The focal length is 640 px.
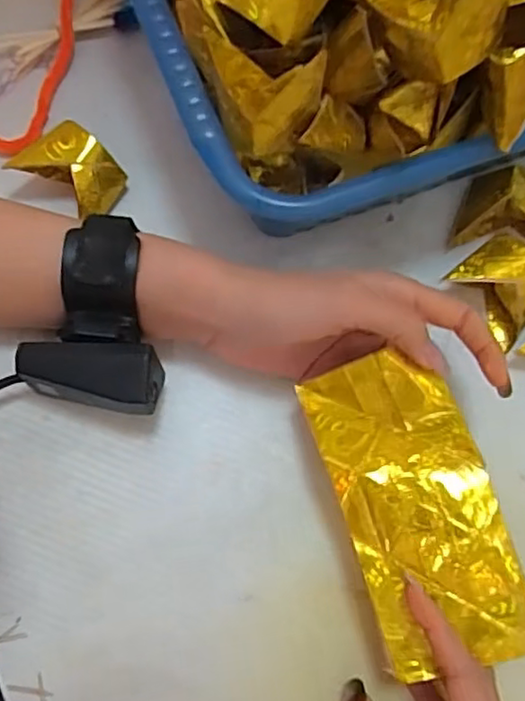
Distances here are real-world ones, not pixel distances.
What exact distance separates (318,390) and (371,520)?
69mm

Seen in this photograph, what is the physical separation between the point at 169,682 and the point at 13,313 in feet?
0.68

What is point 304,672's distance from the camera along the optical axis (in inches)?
12.43

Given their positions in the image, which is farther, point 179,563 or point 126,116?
point 126,116

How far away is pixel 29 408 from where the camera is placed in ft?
1.14

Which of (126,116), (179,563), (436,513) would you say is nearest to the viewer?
(436,513)

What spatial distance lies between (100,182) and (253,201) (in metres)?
0.12

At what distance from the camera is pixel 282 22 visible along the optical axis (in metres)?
0.30

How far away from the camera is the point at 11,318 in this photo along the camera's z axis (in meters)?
0.34

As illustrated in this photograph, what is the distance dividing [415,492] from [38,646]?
0.20m

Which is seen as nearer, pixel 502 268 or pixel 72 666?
pixel 72 666

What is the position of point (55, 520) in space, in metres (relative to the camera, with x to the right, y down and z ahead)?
(-0.111, 0.091, 0.332)

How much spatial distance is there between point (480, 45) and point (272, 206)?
105mm

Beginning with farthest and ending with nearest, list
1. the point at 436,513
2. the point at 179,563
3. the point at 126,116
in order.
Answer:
the point at 126,116 > the point at 179,563 > the point at 436,513

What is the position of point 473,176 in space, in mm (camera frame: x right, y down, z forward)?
(127, -104, 404)

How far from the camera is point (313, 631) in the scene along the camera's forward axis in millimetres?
322

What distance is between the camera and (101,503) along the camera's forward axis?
33.7 centimetres

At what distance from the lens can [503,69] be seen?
285mm

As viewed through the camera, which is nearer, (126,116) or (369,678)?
(369,678)

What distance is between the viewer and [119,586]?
1.066ft

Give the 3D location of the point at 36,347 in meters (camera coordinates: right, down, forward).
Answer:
(-0.115, -0.001, 0.322)

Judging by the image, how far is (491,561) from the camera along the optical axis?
0.28 metres

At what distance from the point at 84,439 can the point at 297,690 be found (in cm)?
17.3
